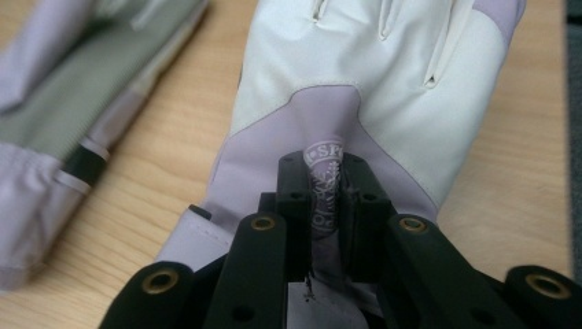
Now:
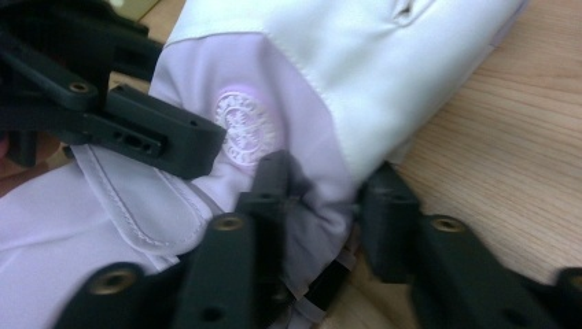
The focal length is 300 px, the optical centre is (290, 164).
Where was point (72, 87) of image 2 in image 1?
moved
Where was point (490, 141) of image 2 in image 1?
[197, 77]
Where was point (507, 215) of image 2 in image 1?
[202, 112]
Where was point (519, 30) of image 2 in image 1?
[217, 16]
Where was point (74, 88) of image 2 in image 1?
moved
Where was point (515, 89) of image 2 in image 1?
[212, 48]
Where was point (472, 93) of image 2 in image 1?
[190, 54]
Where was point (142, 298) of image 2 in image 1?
on the gripper
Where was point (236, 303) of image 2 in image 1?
on the gripper
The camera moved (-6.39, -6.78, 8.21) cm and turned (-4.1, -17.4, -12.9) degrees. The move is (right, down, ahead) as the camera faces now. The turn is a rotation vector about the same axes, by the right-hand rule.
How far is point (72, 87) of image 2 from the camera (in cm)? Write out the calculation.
Match in image 1: it moved, so can't triangulate
Depth by eye ≈ 9.3 cm
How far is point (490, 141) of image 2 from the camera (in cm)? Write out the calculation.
Match in image 1: (197, 77)
Lens distortion: small
With the camera's turn undone = (197, 77) rotated by (4.1, 17.4, 12.9) degrees = (313, 48)
Disparity in x = 313 - 490 = -177 px
Pixels from centre = 313 - 290 = 23 px
Depth = (focal length · move right - pixels from centre · move ahead) / disparity = (300 · (-6.39) - 23 · 8.21) / (-177) = (-1917 - 188.83) / (-177) = -2105.83 / (-177) = 11.9 cm
